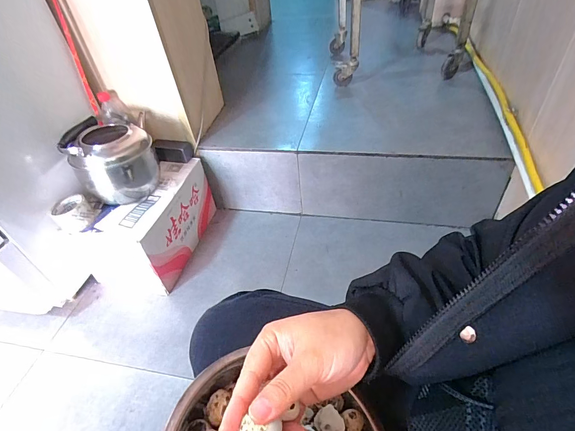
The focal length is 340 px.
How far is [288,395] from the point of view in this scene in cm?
22.4

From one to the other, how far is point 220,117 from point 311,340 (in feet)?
4.238

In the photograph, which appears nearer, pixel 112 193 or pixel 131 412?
pixel 131 412

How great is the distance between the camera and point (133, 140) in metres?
0.972

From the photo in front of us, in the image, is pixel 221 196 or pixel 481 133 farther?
pixel 221 196

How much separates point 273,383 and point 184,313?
83.1 cm

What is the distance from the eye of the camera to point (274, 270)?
1.083m

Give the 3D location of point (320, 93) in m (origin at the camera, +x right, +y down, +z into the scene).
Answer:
(0.132, -0.495, 1.361)

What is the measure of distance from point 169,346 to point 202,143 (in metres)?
0.682

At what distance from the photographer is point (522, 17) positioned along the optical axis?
2.979ft

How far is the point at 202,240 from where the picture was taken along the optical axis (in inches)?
47.73

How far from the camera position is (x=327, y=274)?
1048 mm

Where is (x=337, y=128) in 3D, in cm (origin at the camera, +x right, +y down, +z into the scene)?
(17.9, -31.4, 121.2)

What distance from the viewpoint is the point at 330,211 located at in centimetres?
122.1

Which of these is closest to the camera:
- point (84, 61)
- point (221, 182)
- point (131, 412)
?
point (131, 412)

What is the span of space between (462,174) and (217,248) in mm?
822

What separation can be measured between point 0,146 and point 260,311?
92.6 centimetres

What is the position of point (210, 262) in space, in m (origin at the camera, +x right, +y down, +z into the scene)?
(-0.258, 0.160, 1.126)

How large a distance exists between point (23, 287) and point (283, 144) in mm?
857

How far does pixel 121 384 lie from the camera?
2.734ft

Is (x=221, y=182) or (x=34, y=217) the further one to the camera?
(x=221, y=182)

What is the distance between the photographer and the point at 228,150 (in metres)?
1.174

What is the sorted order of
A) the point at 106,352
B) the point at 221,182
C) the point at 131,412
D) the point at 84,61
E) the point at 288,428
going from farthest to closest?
the point at 221,182, the point at 84,61, the point at 106,352, the point at 131,412, the point at 288,428
